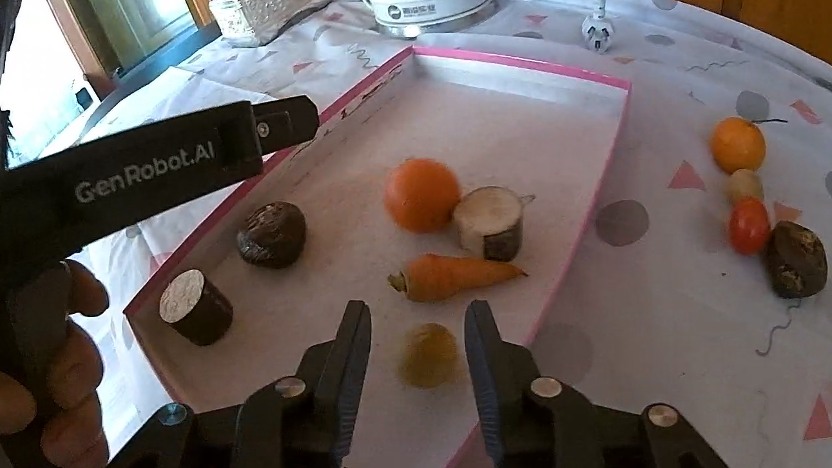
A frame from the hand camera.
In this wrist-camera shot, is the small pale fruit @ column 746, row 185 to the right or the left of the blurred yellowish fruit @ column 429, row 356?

right

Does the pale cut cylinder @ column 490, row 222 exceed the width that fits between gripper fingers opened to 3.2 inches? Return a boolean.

False

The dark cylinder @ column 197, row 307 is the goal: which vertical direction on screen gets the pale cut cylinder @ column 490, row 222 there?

down

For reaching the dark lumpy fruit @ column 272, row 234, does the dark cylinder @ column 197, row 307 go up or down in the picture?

up

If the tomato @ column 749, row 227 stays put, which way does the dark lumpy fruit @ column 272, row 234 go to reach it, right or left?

right

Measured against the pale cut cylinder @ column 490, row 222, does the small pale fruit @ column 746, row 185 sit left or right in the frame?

right

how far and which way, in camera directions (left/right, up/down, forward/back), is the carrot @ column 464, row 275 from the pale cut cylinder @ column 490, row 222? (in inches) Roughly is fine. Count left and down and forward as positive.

[0, 1, 0]

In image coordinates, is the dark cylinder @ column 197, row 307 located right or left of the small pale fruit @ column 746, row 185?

left

